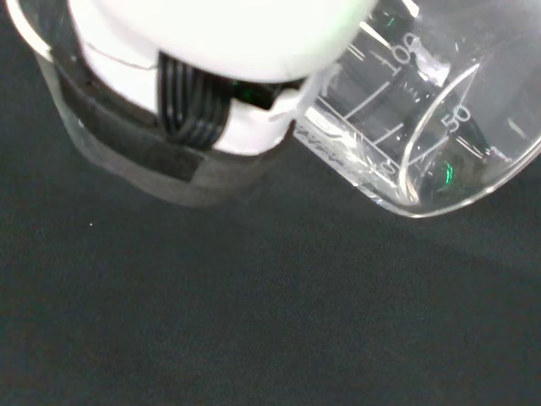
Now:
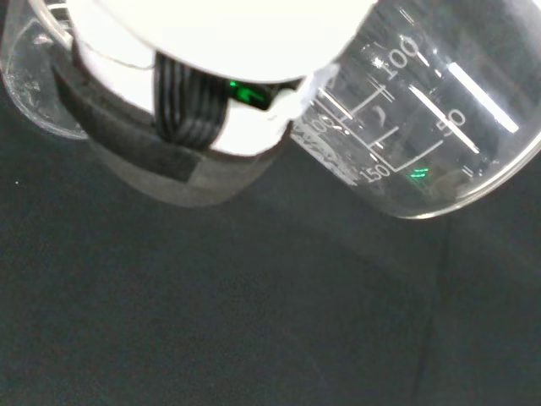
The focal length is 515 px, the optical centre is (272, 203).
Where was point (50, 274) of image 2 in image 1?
[139, 310]
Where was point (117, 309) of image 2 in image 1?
[209, 341]
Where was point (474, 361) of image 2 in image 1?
out of view
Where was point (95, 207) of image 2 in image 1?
[176, 240]
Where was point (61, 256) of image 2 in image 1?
[148, 291]
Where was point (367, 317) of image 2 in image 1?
[515, 332]
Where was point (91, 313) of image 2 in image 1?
[183, 346]
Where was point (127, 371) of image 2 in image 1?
out of view
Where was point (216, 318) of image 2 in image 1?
[319, 344]
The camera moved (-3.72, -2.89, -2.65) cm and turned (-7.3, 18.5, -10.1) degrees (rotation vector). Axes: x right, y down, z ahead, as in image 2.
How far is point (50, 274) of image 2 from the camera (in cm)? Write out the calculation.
Same point in image 1: (139, 310)
Lens distortion: small
Without the rotation = (139, 310) rotated by (7.3, -18.5, 10.1) degrees = (-72, 210)
Parallax in x = -72 - 50 = -122 px
Pixels from centre = -72 - 272 = -344 px
Depth = (focal length · move right - pixels from centre · move ahead) / parallax = (515 · (-3.72) - (-344) · (-2.65)) / (-122) = (-1915.8 - 911.6) / (-122) = -2827.4 / (-122) = 23.2 cm
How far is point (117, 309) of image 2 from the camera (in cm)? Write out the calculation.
Same point in image 1: (209, 341)
Lens distortion: small
Without the rotation = (209, 341) rotated by (7.3, -18.5, 10.1) degrees = (11, 254)
Parallax in x = 11 - 117 = -106 px
Pixels from centre = 11 - 272 = -261 px
Depth = (focal length · move right - pixels from centre · move ahead) / parallax = (515 · (-3.72) - (-261) · (-2.65)) / (-106) = (-1915.8 - 691.65) / (-106) = -2607.45 / (-106) = 24.6 cm
